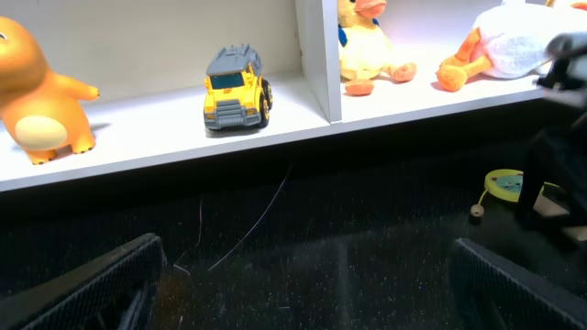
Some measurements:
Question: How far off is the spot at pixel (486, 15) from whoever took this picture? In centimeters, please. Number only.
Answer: 31.3

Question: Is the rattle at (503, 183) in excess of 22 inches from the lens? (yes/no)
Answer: no

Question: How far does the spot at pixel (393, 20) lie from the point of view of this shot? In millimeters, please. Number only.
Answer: 406

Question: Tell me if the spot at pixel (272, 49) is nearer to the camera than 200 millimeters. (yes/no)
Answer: no

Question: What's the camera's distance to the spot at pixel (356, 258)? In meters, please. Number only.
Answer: 0.274

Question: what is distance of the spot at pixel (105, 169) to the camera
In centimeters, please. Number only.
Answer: 30.0

